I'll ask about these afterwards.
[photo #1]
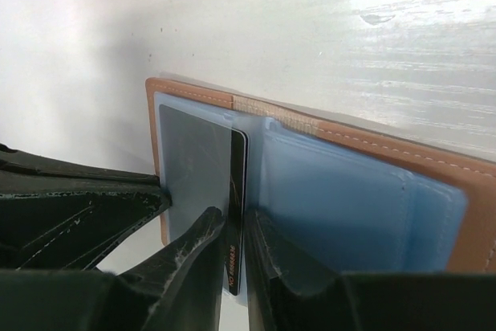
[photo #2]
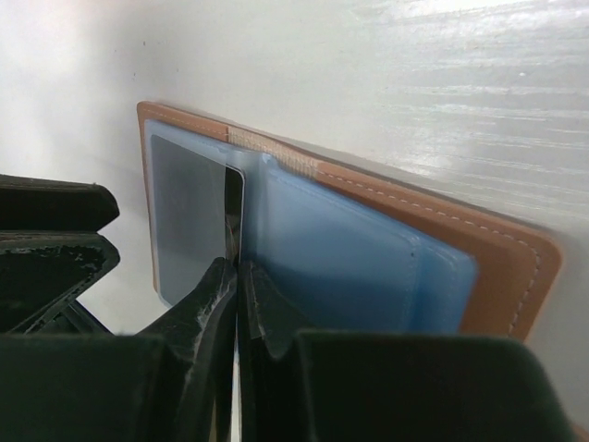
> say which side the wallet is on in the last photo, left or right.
right
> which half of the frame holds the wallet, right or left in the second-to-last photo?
right
